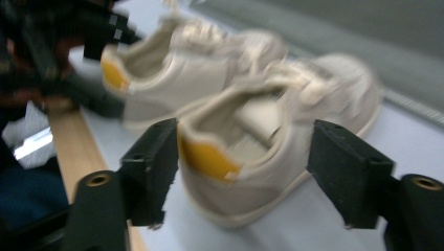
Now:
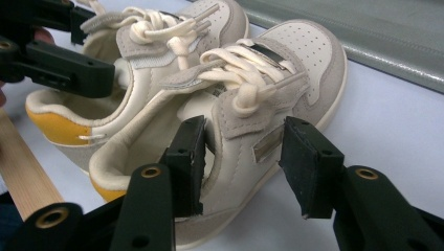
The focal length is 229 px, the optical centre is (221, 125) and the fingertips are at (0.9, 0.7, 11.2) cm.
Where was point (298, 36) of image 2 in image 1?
[342, 65]
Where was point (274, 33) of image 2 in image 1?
[322, 60]
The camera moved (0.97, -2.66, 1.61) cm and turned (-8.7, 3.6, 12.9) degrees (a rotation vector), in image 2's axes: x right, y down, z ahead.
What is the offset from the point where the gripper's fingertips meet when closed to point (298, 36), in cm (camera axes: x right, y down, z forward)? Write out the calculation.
Same point in image 1: (342, 65)
Lens distortion: small
Corrected for the turn = (342, 65) rotated by (8.7, -3.6, -12.9) degrees = (310, 3)
Parallax in y = 3 - 36 = -33 px
Pixels from centre = 3 - 125 = -122 px
Depth = (focal length × move down - pixels from centre × move ahead) / parallax = (229 × (-2.66) - (-122) × 1.61) / (-33) = (-609.14 - (-196.42)) / (-33) = -412.72 / (-33) = 12.5 cm
Right of the camera = (x - centre x) × depth / focal length = (298 - 221) × 12.5 / 229 = 4.2 cm
Down from the camera = (y - centre y) × depth / focal length = (36 - 125) × 12.5 / 229 = -4.9 cm
From the fingertips = (right, down, depth) - fingertips = (4.2, -4.9, 12.5) - (0.9, 0.7, 11.2) = (3.3, -5.6, 1.3) cm
Would closing now pinch that exact spot? no
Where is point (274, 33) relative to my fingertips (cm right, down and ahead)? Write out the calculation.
Same point in image 1: (322, 60)
Lens distortion: small
Corrected for the turn = (322, 60) rotated by (8.7, -3.6, -12.9) degrees = (290, 2)
Parallax in y = 2 - 33 = -31 px
Pixels from centre = 2 - 125 = -123 px
Depth = (focal length × move down - pixels from centre × move ahead) / parallax = (229 × (-2.66) - (-123) × 1.61) / (-31) = (-609.14 - (-198.03)) / (-31) = -411.11 / (-31) = 13.3 cm
Right of the camera = (x - centre x) × depth / focal length = (274 - 221) × 13.3 / 229 = 3.1 cm
Down from the camera = (y - centre y) × depth / focal length = (33 - 125) × 13.3 / 229 = -5.3 cm
From the fingertips = (right, down, depth) - fingertips = (3.1, -5.3, 13.3) - (0.9, 0.7, 11.2) = (2.2, -6.0, 2.1) cm
Would closing now pinch that exact spot? no
